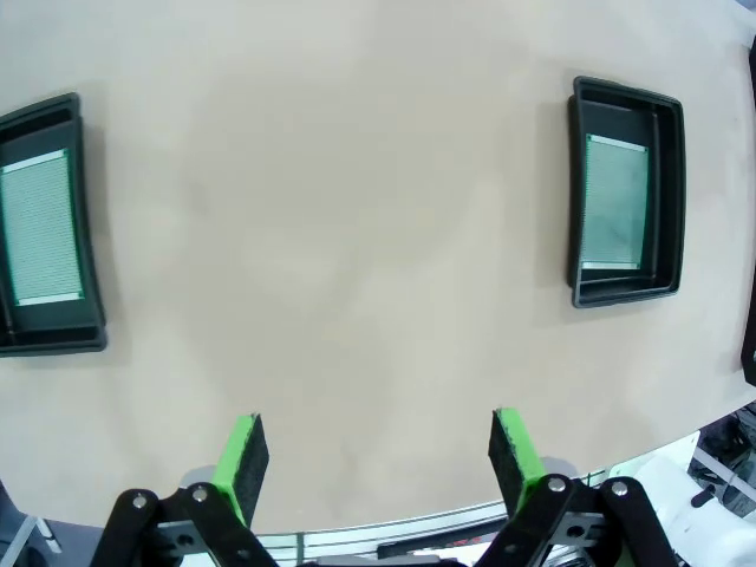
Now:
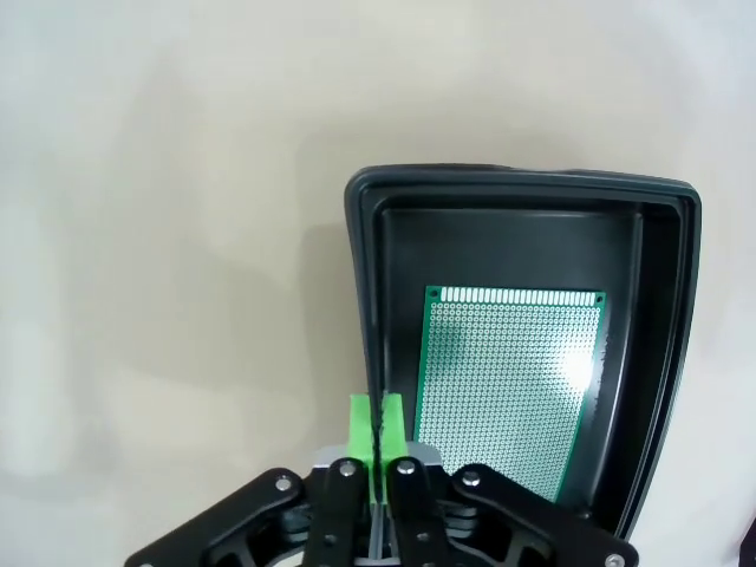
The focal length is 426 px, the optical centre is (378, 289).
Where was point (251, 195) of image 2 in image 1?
[516, 84]
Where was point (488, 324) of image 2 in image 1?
[605, 154]
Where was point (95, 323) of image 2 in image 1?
[428, 139]
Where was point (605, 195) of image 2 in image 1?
[648, 97]
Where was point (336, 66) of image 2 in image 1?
[545, 37]
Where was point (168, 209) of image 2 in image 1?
[478, 84]
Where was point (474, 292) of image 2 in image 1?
[599, 138]
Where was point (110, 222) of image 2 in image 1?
[445, 86]
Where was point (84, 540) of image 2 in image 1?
[357, 329]
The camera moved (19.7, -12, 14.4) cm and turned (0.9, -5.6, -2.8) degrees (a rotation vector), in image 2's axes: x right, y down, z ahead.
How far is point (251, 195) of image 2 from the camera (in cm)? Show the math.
Same point in image 1: (516, 84)
Lens distortion: too large to triangulate
Estimated depth ≈ 15.1 cm
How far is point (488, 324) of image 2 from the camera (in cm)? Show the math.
Same point in image 1: (605, 154)
Lens distortion: too large to triangulate
Estimated depth ≈ 16.8 cm
